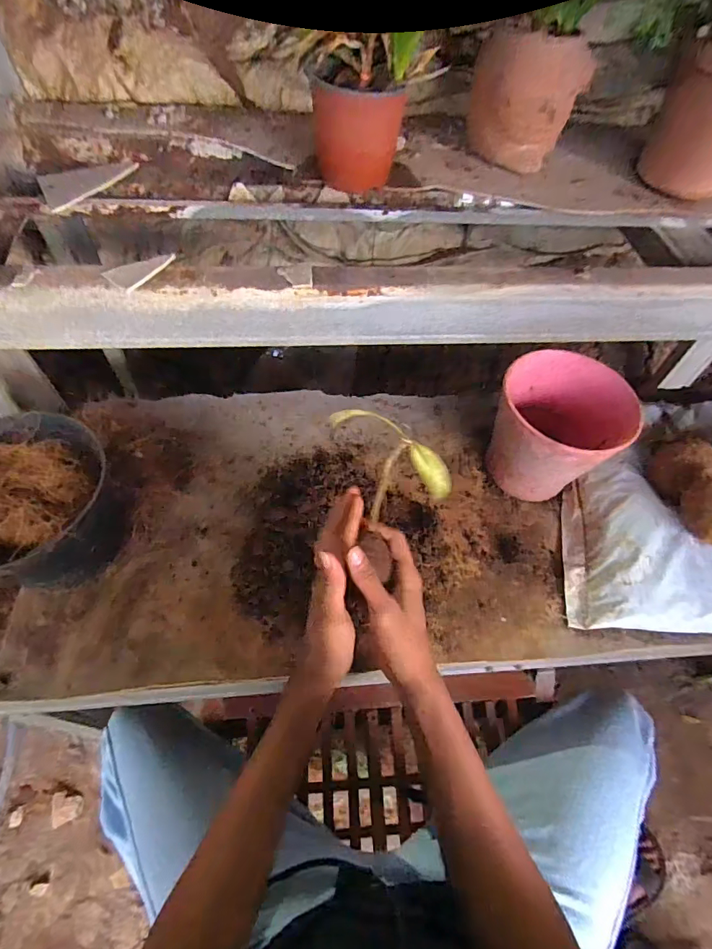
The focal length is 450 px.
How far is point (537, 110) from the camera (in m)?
0.49
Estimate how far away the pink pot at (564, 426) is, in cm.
57.3
